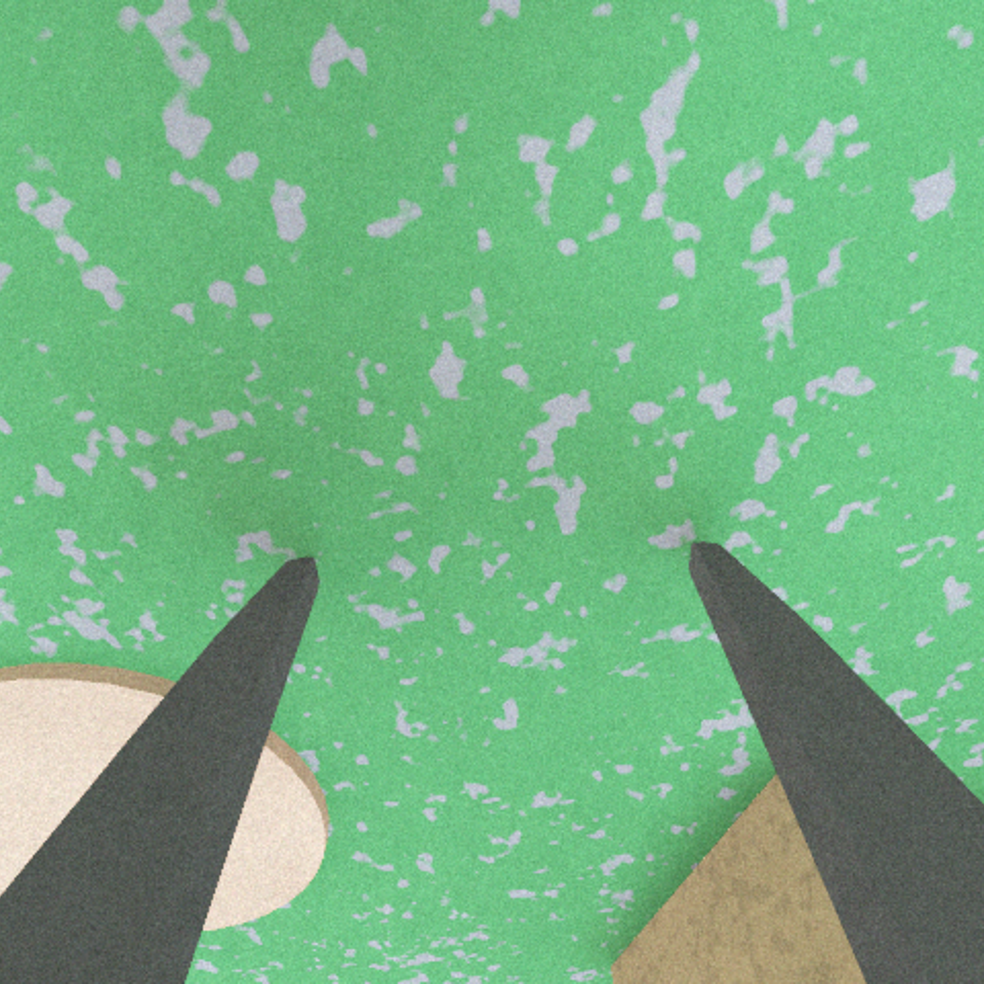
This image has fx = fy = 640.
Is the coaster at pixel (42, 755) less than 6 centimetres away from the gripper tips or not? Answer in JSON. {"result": false}
